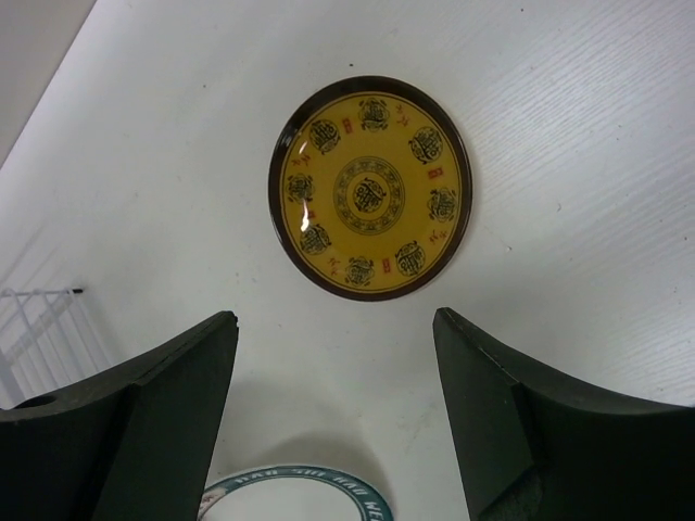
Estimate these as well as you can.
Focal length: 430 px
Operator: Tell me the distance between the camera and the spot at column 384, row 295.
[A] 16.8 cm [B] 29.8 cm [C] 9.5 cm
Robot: B
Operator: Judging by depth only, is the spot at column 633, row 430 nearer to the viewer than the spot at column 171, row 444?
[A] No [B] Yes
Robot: B
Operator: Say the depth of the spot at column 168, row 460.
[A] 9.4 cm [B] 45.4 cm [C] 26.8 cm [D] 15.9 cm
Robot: A
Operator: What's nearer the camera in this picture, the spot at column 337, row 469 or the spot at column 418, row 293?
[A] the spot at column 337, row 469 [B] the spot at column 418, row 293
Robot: B
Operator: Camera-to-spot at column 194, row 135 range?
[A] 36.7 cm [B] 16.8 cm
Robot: A
